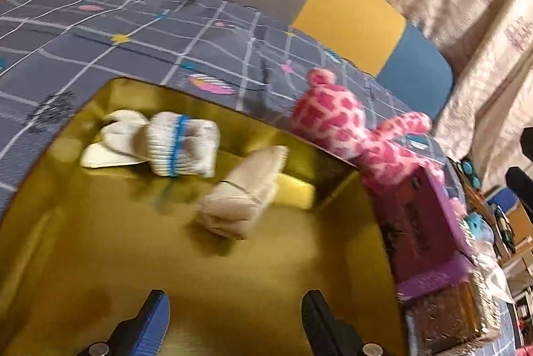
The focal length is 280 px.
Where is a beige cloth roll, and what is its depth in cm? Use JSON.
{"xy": [241, 198], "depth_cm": 22.5}
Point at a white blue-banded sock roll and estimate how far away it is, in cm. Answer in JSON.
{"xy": [168, 148], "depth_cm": 20.3}
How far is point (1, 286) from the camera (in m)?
0.117
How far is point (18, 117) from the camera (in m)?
0.199
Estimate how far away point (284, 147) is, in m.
0.253
